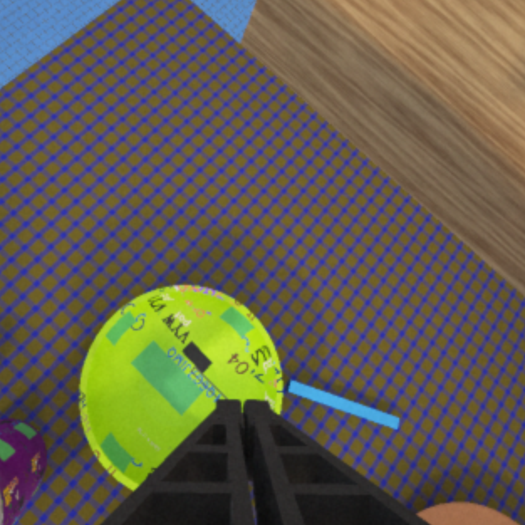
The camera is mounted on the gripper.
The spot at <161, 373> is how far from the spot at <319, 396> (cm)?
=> 12 cm
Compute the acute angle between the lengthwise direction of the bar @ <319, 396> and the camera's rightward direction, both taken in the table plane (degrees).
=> 17 degrees
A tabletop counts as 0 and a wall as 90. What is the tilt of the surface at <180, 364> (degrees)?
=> 0 degrees
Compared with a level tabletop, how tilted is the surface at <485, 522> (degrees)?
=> 37 degrees
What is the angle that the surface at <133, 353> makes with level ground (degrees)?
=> 30 degrees
